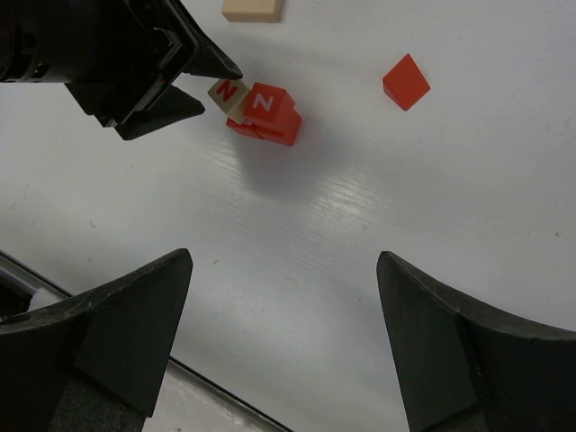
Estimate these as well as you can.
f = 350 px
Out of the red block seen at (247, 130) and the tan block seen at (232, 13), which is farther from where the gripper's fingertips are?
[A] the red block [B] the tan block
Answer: [B] the tan block
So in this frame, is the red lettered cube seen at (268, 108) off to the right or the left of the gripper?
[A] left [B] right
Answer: [A] left
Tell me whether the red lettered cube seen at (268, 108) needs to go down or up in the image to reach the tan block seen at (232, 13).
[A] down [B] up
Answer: [B] up
